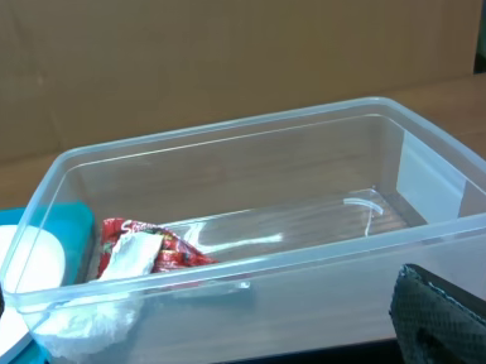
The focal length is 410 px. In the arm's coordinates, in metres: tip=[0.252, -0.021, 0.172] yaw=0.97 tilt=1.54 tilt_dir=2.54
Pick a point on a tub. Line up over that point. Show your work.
Tub: at (451, 182)
Spot straight below the gripper: below the image
Offset right in the image ≈ 0.173 m
Offset up in the image ≈ 0.186 m
Image right, in the arm's axes = (cos(yaw), sin(yaw)) = (cos(0.97), sin(0.97)) = (0.565, 0.825)
Image up, in the arm's axes = (-sin(yaw), cos(yaw)) = (-0.825, 0.565)
Move = offset right * image right + offset up * image up = 0.173 * (0.565, 0.825) + 0.186 * (-0.825, 0.565) = (-0.056, 0.248) m
Goal = tip + move = (0.252, -0.021) + (-0.056, 0.248) = (0.196, 0.227) m
Length of the move = sqrt((-0.056)^2 + 0.248^2) = 0.254 m
Lined up to begin with (within 0.02 m)? 0.254 >= 0.02, so no
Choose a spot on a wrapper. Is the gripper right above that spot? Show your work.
Wrapper: at (138, 249)
Spot straight below the gripper: below the image
Offset right in the image ≈ -0.071 m
Offset up in the image ≈ 0.188 m
Image right, in the arm's axes = (cos(yaw), sin(yaw)) = (cos(0.97), sin(0.97)) = (0.565, 0.825)
Image up, in the arm's axes = (-sin(yaw), cos(yaw)) = (-0.825, 0.565)
Move = offset right * image right + offset up * image up = -0.071 * (0.565, 0.825) + 0.188 * (-0.825, 0.565) = (-0.195, 0.048) m
Goal = tip + move = (0.252, -0.021) + (-0.195, 0.048) = (0.057, 0.027) m
Length of the move = sqrt((-0.195)^2 + 0.048^2) = 0.201 m
Lined up (within 0.02 m)? 0.201 >= 0.02, so no
